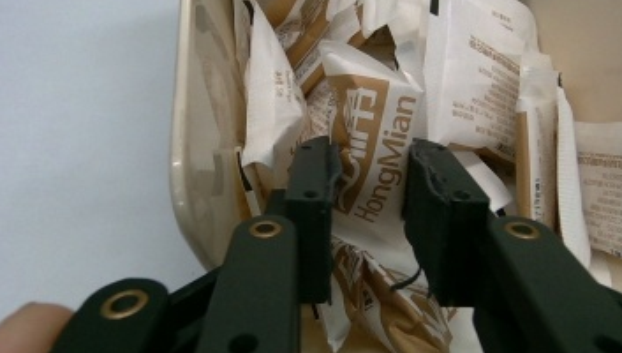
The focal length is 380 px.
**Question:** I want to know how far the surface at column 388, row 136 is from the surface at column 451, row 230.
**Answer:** About 26mm

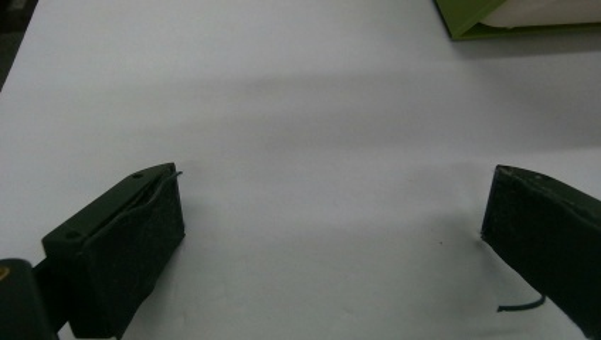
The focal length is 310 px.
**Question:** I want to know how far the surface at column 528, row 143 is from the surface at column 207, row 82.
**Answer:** About 123mm

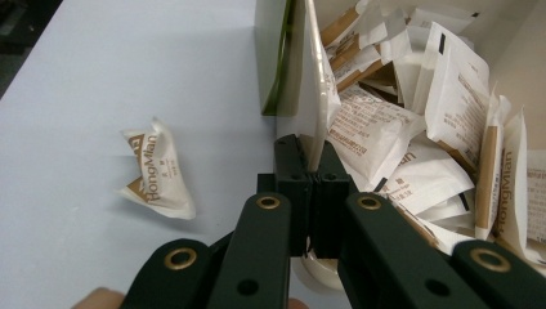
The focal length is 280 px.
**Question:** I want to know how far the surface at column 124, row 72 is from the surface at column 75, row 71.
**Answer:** About 35mm

